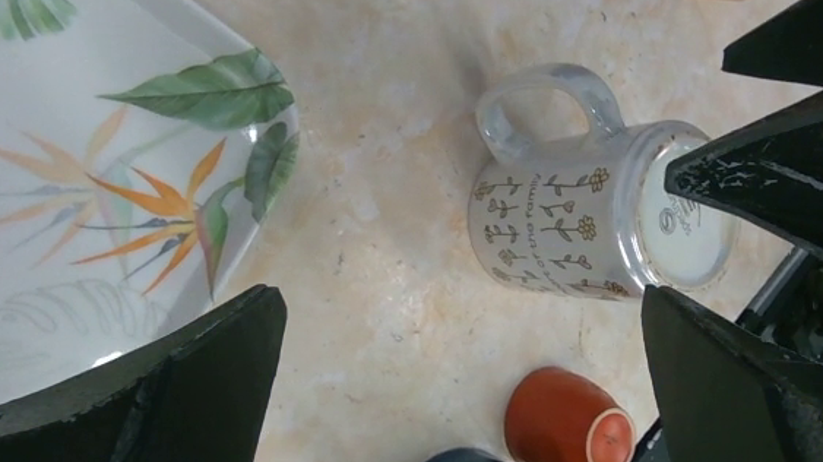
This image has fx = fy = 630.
If the camera pans left, does the leaf-print tray seen at [65, 126] leave the frame earlier or later than whatever is at the centre right now? Return JSON.
Answer:
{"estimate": "later"}
If the image were mistakenly rotated 180 degrees, which side of centre would the mug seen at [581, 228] land on, right or left? Return JSON.
Answer:
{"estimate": "left"}
Assuming grippers parked at each side edge of the image and the closer one picks things up, will the left gripper pick up the mug? Return JSON.
Answer:
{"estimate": "no"}
